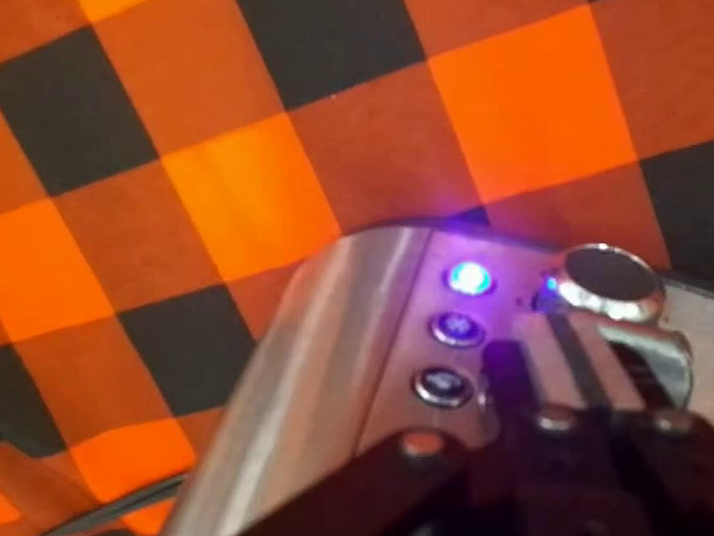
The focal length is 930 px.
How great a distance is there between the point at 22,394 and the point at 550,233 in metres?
0.18

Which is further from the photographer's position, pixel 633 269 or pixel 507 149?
pixel 507 149

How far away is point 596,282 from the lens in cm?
19.5

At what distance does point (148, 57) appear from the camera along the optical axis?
0.25 m

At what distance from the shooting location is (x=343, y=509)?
0.11 meters

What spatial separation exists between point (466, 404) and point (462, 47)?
96 millimetres

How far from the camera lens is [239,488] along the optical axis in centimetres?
16.3

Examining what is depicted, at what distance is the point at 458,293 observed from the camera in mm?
204

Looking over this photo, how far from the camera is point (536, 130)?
9.12 inches

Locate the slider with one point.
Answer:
[665, 360]

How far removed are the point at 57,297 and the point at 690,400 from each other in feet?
0.65

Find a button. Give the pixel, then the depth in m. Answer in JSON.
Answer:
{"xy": [471, 279], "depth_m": 0.208}

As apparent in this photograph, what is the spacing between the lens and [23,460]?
322mm

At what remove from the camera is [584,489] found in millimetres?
105

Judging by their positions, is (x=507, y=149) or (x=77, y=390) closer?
(x=507, y=149)

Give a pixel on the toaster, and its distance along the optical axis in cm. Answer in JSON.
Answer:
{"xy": [266, 388], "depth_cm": 18.8}

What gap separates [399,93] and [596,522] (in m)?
0.16

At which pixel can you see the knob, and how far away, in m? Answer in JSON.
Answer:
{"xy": [611, 279], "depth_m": 0.196}

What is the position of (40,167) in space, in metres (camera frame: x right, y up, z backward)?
(-0.092, 0.029, -0.277)

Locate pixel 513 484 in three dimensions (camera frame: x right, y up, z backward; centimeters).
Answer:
(2.0, -2.7, -11.6)

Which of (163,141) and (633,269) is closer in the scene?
(633,269)
